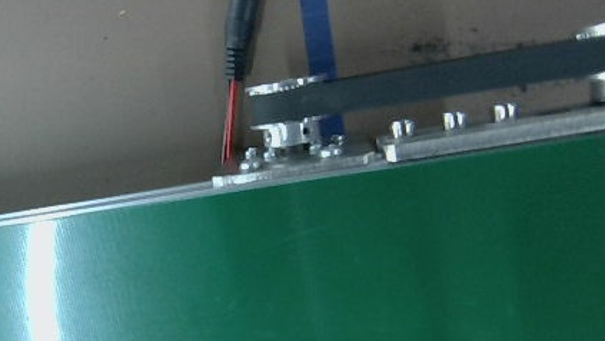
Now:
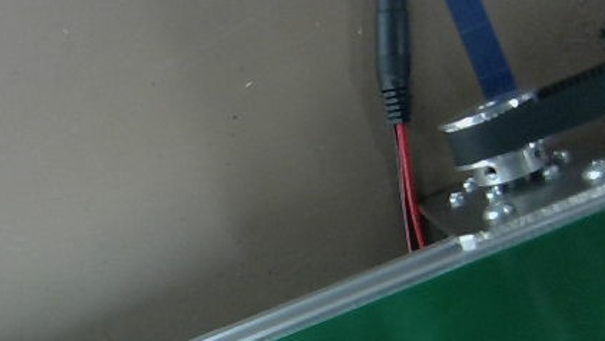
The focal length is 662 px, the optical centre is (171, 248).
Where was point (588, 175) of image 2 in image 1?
[321, 153]
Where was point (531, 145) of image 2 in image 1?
[304, 121]
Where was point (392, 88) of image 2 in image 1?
[232, 47]
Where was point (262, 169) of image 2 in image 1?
[118, 90]
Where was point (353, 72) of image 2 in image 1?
[210, 26]
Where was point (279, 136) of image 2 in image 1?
[138, 65]
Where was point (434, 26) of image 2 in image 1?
[283, 4]
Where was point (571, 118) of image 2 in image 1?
[329, 106]
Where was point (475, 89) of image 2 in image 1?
[304, 67]
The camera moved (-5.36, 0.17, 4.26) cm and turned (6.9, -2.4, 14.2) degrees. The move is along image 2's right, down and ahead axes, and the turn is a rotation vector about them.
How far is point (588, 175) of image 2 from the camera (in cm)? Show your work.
Same point in image 1: (321, 153)
Lens distortion: small
Without the rotation = (321, 153) rotated by (-6.9, 2.4, -14.2) degrees = (330, 195)
Parallax in x = 330 - 588 = -258 px
Pixels from centre = 330 - 171 = 159 px
Depth = (focal length × move right - pixels from centre × move ahead) / parallax = (662 × (-5.36) - 159 × 4.26) / (-258) = (-3548.32 - 677.34) / (-258) = -4225.66 / (-258) = 16.4 cm
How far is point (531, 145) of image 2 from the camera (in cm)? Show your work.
Same point in image 1: (304, 121)
Lens distortion: small
Without the rotation = (304, 121) rotated by (-6.9, 2.4, -14.2) degrees = (305, 169)
Parallax in x = 305 - 531 = -226 px
Pixels from centre = 305 - 171 = 134 px
Depth = (focal length × move right - pixels from centre × move ahead) / parallax = (662 × (-5.36) - 134 × 4.26) / (-226) = (-3548.32 - 570.84) / (-226) = -4119.16 / (-226) = 18.2 cm
